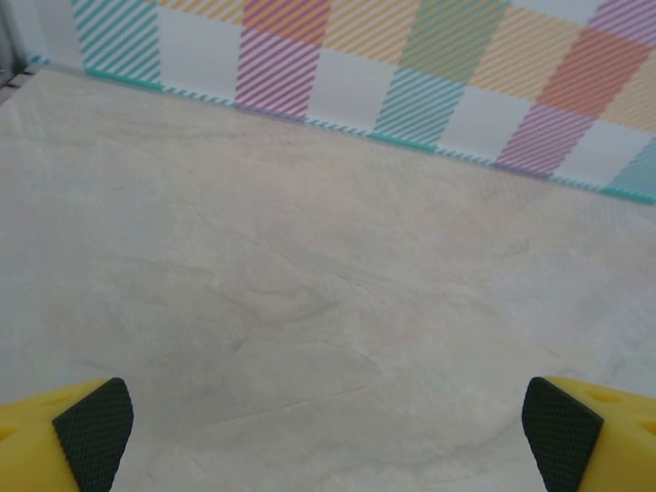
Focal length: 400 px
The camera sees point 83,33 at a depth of 17 inches.
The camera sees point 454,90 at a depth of 18 inches.
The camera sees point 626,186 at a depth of 22 inches.
